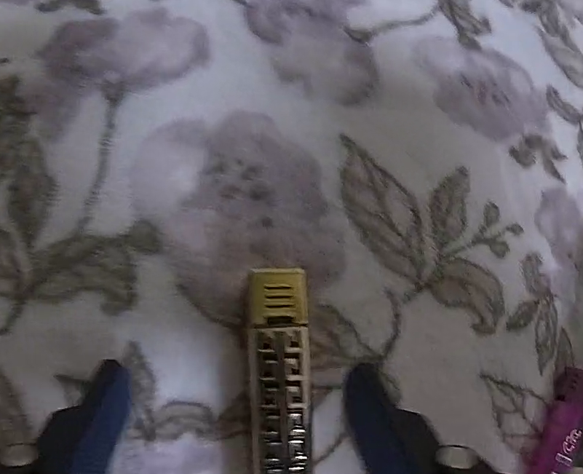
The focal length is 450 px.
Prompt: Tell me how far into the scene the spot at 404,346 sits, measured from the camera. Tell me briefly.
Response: Looks like 141 mm.

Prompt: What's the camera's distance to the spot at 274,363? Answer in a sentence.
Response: The spot at 274,363 sits about 112 mm away.

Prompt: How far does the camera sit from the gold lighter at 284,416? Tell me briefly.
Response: Roughly 108 mm from the viewpoint.

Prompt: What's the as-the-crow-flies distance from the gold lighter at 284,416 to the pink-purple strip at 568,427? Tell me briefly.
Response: Just about 114 mm.

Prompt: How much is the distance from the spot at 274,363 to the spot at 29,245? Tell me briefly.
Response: approx 84 mm

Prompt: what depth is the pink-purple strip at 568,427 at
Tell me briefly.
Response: Depth: 135 mm.

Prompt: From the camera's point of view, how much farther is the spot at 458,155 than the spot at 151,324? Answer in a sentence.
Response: My estimate is 42 mm.

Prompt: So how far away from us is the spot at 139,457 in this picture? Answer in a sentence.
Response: The depth is 113 mm.

